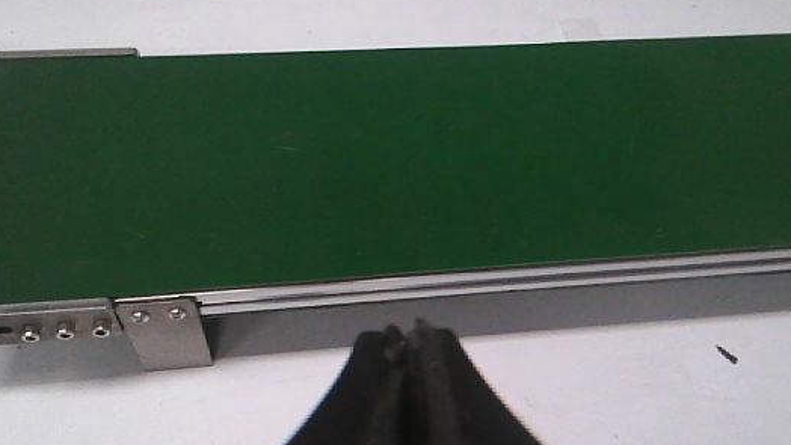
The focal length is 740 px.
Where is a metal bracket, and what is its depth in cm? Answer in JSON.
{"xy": [163, 326], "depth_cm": 33.6}
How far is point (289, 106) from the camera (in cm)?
39.2
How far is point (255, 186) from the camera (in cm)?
36.0
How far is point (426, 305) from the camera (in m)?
0.408
